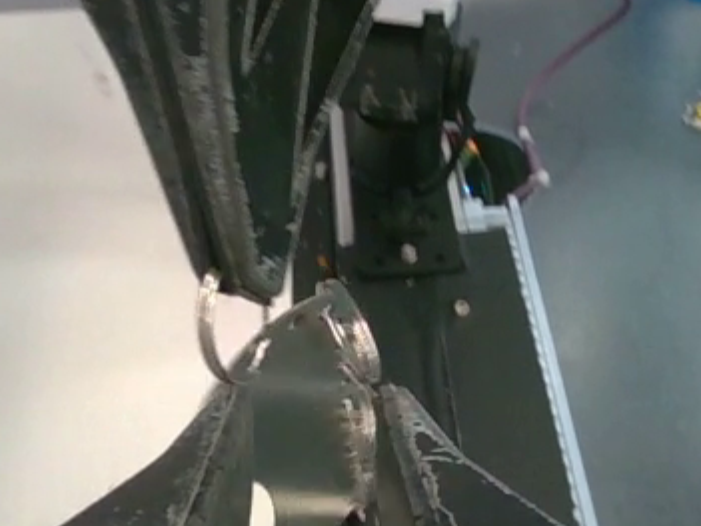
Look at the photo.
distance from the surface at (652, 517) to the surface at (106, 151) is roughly 18 in
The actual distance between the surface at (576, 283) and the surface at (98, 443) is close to 13 in.
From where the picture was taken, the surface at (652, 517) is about 18 in away.
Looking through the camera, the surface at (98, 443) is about 20 in away.
